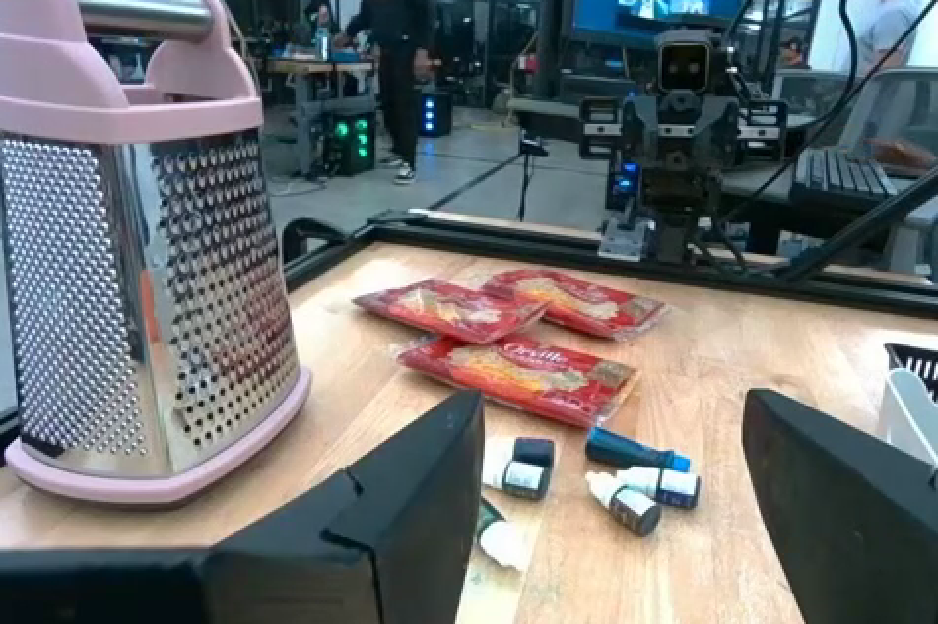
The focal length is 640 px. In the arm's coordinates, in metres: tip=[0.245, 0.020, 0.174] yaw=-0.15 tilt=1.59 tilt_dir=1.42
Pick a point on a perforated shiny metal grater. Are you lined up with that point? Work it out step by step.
Perforated shiny metal grater: at (164, 382)
Going straight down, the gripper lands: below the picture
Gap right in the picture: about -0.194 m
Gap up in the picture: about 0.183 m
Picture right, in the arm's axes = (cos(yaw), sin(yaw)) = (cos(-0.15), sin(-0.15)) = (0.989, -0.149)
Picture up, in the arm's axes = (-sin(yaw), cos(yaw)) = (0.149, 0.989)
Move = gap right * picture right + gap up * picture up = -0.194 * (0.989, -0.149) + 0.183 * (0.149, 0.989) = (-0.165, 0.210) m
New position = tip + move = (0.245, 0.020) + (-0.165, 0.210) = (0.080, 0.230) m
Length of the move = sqrt((-0.165)^2 + 0.210^2) = 0.267 m
Lined up (within 0.02 m)? 0.267 >= 0.02, so no
